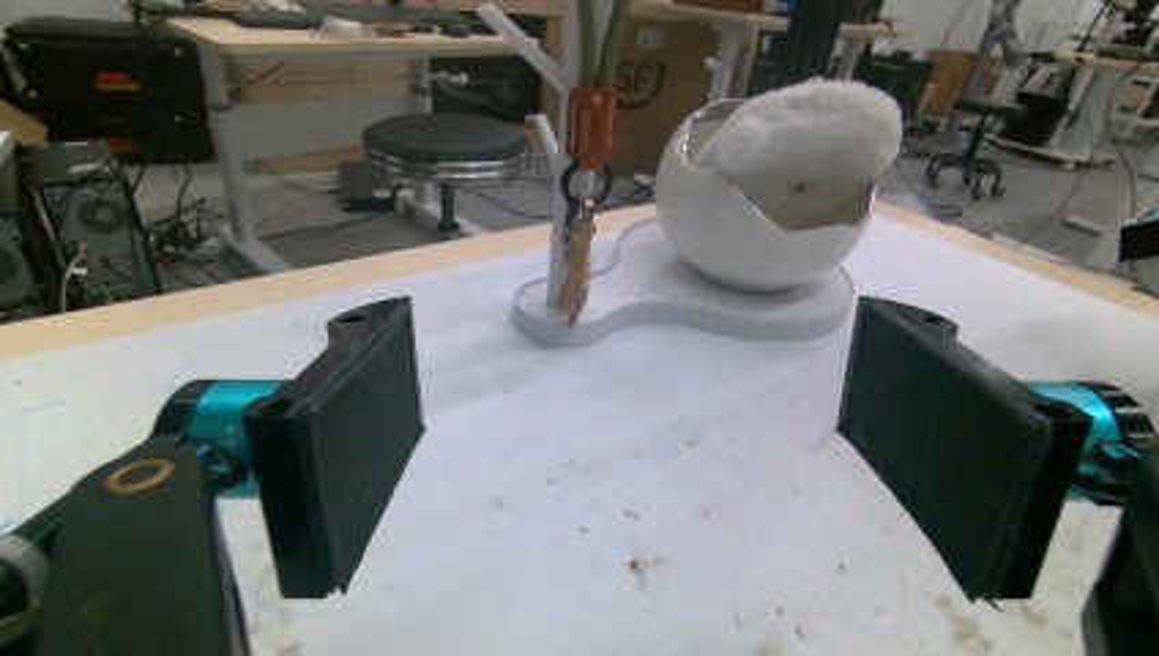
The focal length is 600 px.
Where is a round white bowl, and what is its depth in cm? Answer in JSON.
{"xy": [766, 206], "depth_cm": 35.0}
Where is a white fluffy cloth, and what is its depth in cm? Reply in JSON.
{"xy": [813, 129], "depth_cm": 31.4}
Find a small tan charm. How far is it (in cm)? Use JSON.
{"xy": [575, 258], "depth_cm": 32.2}
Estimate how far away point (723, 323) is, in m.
0.358
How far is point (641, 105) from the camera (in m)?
2.470
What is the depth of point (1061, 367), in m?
0.370
